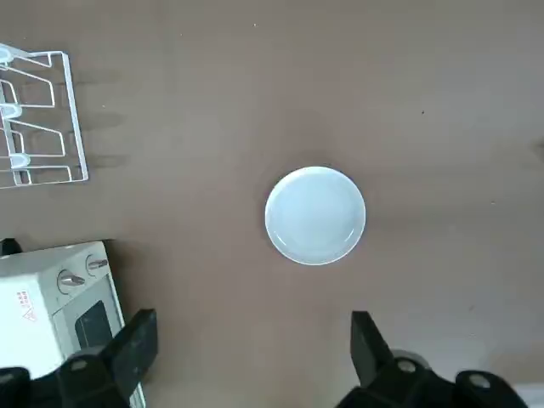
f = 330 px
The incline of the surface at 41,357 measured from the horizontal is 0°.
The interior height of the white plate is 1.3 cm.
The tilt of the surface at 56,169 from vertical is 88°.
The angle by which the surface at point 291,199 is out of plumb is 86°.
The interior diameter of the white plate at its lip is 17.0 cm.
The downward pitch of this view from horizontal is 81°.
